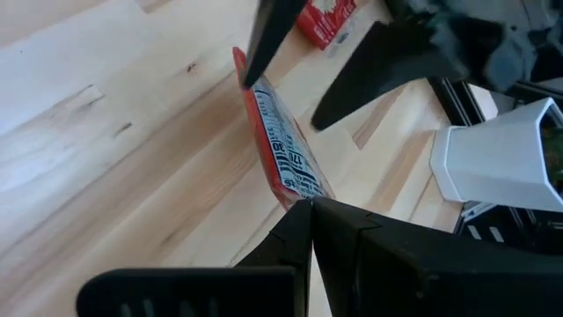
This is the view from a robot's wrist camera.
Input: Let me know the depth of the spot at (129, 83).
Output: Around 0.224m.
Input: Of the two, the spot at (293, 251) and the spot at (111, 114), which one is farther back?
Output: The spot at (111, 114).
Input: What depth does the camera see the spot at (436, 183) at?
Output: Around 0.452m.
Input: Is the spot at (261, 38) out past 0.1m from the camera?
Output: Yes.
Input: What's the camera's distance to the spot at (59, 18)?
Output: Around 0.202m.
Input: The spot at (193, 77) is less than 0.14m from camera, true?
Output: No.
